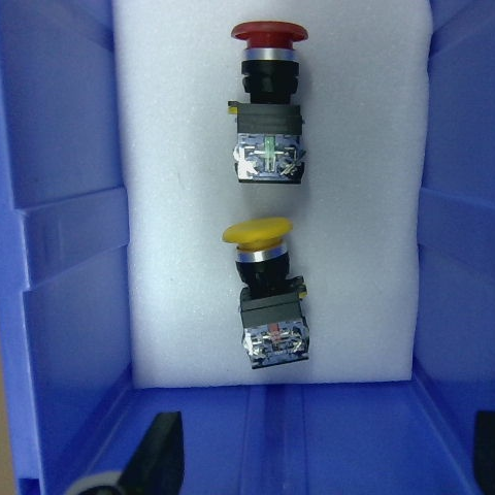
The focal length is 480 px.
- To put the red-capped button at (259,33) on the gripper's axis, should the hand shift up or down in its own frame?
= up
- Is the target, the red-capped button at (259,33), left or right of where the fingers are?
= left
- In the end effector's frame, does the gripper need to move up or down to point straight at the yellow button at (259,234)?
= up
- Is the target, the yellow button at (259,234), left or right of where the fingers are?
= left
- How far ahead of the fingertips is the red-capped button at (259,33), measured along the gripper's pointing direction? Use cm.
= 8.8
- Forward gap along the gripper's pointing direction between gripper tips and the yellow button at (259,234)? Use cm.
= 9.4
